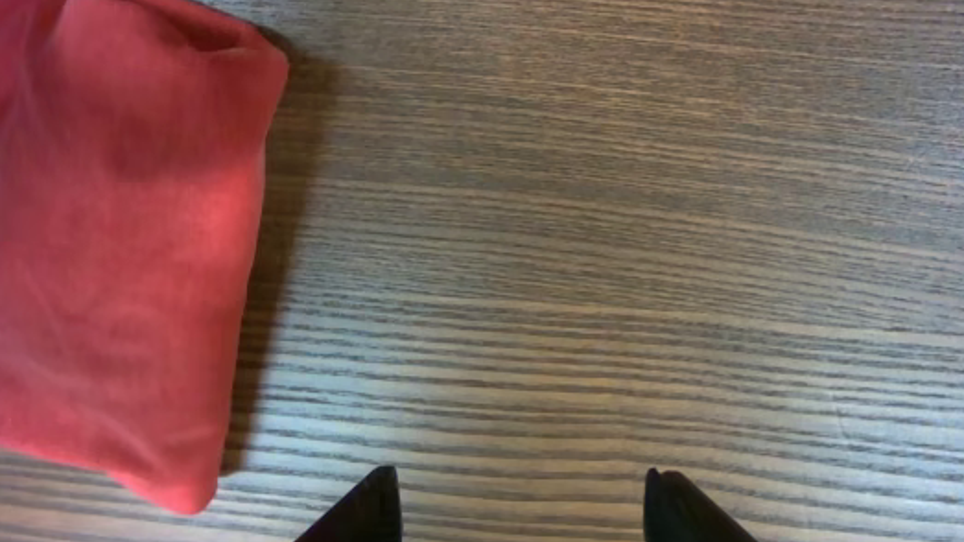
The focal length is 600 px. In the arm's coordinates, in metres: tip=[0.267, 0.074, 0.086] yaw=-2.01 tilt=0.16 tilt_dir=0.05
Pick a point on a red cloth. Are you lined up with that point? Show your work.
Red cloth: at (118, 85)
Where the gripper would land: (561, 300)
Gap right in the image ~ -0.107 m
Gap up in the image ~ 0.065 m
Image right, in the arm's axes = (cos(yaw), sin(yaw)) = (cos(-2.01), sin(-2.01)) = (-0.425, -0.905)
Image up, in the arm's axes = (-sin(yaw), cos(yaw)) = (0.905, -0.425)
Move = gap right * image right + gap up * image up = -0.107 * (-0.425, -0.905) + 0.065 * (0.905, -0.425) = (0.104, 0.069) m
New position = tip + move = (0.267, 0.074) + (0.104, 0.069) = (0.371, 0.143) m
Distance to move = sqrt(0.104**2 + 0.069**2) = 0.125 m
Lined up (within 0.02 m)? 0.125 >= 0.02, so no
